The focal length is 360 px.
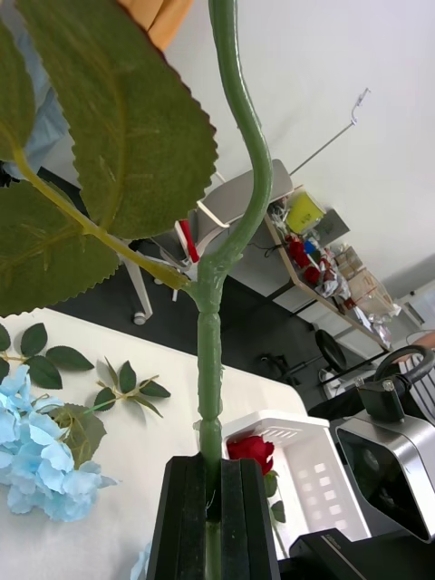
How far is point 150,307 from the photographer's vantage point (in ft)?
6.03

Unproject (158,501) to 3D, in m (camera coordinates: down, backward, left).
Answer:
(0.289, -0.481, 0.078)

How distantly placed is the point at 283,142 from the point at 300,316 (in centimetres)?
218.1

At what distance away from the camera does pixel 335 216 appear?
2.52 m

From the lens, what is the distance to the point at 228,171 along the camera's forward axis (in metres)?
2.17

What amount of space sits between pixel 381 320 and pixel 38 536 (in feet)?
9.95

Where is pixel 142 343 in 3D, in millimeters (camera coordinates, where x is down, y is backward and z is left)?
(95, -636, 130)

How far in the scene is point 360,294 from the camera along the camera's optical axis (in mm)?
2487

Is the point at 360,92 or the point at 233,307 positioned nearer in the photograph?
the point at 360,92

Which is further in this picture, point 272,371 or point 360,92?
point 272,371

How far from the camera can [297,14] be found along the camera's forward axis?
1615 mm

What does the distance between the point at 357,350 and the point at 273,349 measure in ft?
6.24

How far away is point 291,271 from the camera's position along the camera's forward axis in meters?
1.88

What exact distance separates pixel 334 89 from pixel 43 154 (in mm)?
1551

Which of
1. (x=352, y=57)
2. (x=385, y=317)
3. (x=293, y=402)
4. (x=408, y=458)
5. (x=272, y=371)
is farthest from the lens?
(x=385, y=317)

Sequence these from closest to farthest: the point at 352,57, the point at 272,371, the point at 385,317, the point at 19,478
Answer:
the point at 19,478 → the point at 352,57 → the point at 272,371 → the point at 385,317

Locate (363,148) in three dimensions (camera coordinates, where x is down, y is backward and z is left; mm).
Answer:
(-905, -2244, -943)

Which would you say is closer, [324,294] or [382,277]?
[324,294]

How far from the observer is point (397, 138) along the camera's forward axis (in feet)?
7.34

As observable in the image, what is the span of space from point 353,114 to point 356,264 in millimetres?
1276

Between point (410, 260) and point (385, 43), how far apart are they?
2.01 metres

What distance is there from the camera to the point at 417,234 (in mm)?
3006

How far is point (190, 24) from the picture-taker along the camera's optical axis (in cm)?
155.9
